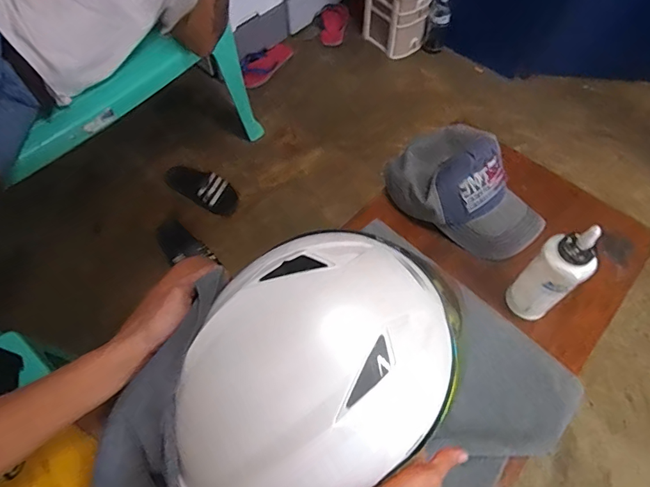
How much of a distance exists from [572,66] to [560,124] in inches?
10.24

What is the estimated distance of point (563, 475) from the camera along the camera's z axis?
101.1 cm

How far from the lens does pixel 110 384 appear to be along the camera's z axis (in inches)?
17.18

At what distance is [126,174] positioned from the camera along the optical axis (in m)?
1.35

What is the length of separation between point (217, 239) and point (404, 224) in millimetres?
741

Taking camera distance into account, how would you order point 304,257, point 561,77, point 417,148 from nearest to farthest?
point 304,257
point 417,148
point 561,77

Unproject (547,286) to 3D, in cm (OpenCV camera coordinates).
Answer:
(28.1, 5.5, 56.8)

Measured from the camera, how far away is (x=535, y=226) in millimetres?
692

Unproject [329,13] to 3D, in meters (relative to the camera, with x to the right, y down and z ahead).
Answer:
(0.019, -0.910, 1.777)

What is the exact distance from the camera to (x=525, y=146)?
150.7 centimetres

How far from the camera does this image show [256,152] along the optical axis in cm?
145.8

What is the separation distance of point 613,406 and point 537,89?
111.5 centimetres

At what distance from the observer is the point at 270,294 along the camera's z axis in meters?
0.40

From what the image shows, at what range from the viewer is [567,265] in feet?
1.77

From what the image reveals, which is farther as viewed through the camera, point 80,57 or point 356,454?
point 80,57

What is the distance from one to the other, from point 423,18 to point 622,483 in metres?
1.51

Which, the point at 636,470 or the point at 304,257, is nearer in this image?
the point at 304,257

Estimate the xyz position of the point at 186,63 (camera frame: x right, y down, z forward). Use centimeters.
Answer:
(-33.1, -43.1, 107.6)

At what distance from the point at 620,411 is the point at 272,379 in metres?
1.07

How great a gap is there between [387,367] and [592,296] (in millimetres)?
463

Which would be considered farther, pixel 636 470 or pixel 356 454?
pixel 636 470

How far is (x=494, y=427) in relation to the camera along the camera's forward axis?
0.57 m

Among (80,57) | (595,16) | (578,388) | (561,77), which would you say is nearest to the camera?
(578,388)
